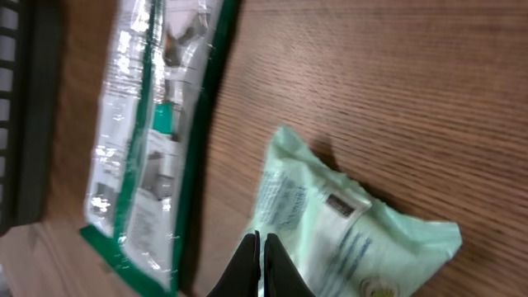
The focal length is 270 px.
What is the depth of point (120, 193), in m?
0.223
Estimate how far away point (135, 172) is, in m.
0.214
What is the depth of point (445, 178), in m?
0.103
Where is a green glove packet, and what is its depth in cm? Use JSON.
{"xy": [365, 250], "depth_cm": 9.8}
